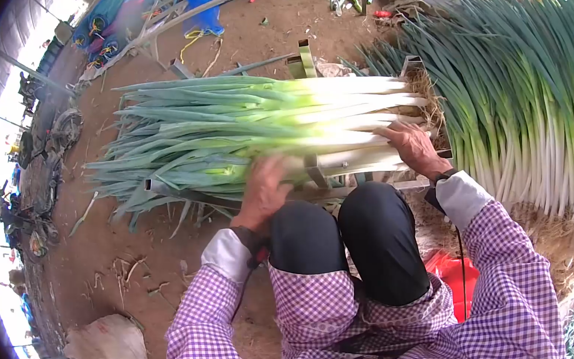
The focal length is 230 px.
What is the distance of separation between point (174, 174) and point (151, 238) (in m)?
0.754

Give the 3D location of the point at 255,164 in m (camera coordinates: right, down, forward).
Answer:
(-0.064, -0.030, 0.469)

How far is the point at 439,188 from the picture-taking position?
12.98 inches

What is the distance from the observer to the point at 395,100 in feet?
1.557

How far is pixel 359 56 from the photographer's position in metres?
0.891

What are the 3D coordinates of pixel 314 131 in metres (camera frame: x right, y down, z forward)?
(0.060, -0.108, 0.500)

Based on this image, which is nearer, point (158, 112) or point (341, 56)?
point (158, 112)

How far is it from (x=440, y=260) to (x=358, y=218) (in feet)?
2.040

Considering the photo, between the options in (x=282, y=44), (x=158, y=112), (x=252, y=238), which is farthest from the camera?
(x=282, y=44)

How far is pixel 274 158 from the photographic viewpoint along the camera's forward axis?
45.5 cm

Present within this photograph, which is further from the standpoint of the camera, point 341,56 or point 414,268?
point 341,56

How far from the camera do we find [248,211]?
419 millimetres

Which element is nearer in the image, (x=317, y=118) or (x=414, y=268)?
(x=414, y=268)

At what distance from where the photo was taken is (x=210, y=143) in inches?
17.39

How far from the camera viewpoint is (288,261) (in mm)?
303

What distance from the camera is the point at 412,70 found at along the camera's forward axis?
49.3 centimetres

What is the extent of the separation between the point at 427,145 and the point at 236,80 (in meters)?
0.463

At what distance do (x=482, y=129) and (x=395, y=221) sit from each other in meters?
0.645

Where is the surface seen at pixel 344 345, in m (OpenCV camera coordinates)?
(0.094, 0.295, 0.316)

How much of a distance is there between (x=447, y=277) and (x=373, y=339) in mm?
566

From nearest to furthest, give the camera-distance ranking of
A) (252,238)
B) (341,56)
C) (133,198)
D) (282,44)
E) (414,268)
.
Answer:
1. (414,268)
2. (252,238)
3. (133,198)
4. (341,56)
5. (282,44)

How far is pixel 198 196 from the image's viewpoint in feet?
1.980

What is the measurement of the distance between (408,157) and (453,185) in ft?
0.389
